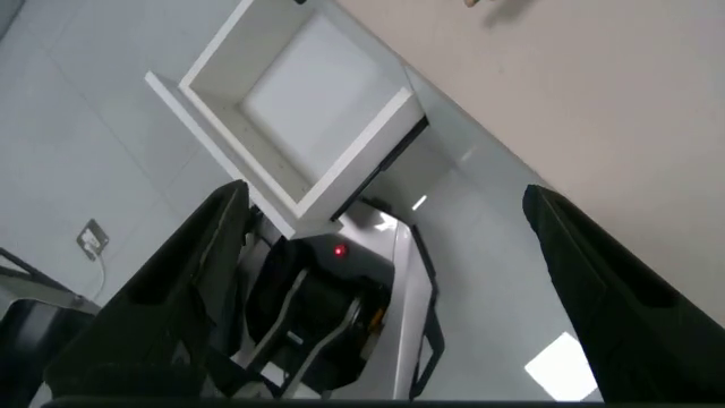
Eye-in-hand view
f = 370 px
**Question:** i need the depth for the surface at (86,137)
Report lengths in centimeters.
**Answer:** 136.9

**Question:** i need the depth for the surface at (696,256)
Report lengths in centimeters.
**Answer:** 20.7

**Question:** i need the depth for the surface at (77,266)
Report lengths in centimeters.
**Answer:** 142.1

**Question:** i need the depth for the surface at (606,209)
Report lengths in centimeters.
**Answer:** 21.8

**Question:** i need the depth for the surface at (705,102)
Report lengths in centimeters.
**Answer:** 21.0

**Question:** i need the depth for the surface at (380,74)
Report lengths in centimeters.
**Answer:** 64.3

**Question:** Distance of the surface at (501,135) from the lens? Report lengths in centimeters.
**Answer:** 23.5

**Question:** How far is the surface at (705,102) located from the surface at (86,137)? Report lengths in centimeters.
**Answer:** 168.8

